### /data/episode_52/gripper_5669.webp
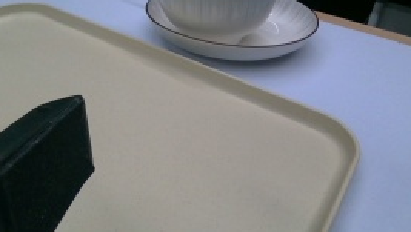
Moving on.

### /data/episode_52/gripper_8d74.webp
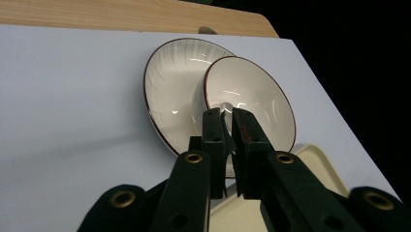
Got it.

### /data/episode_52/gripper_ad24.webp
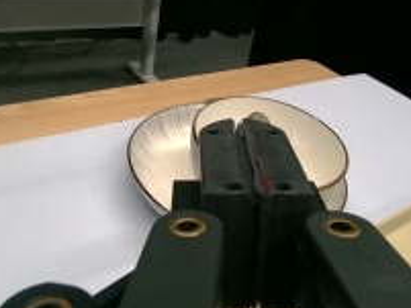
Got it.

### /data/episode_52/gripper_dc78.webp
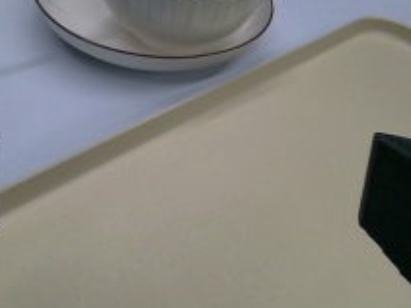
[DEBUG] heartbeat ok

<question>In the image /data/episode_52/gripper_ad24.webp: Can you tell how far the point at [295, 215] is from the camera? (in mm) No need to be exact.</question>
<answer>81 mm or so.</answer>
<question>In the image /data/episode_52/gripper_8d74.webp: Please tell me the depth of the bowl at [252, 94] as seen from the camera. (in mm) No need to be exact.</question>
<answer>It's about 245 mm away.</answer>
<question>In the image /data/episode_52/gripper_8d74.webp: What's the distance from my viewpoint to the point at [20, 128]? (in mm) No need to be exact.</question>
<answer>Close to 161 mm.</answer>
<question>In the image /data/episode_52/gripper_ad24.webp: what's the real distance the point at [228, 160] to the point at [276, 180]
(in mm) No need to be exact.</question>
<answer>About 13 mm.</answer>
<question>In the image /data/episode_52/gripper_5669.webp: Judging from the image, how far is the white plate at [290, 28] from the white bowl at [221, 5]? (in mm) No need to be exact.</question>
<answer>Somewhere around 113 mm.</answer>
